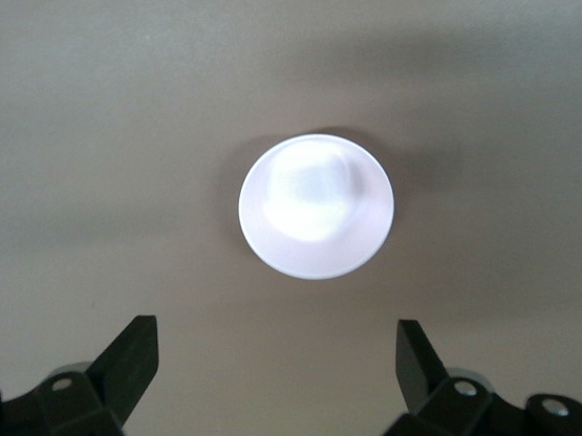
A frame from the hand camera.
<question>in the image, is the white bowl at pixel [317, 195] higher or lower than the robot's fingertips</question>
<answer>Higher.</answer>
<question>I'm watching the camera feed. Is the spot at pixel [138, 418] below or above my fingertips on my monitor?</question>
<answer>Below.</answer>
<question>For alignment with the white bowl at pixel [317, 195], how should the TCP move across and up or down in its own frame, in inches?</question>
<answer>0.9 inches right, then 1.6 inches up.</answer>
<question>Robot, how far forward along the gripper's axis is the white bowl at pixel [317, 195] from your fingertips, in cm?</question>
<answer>Around 18.5 centimetres.</answer>
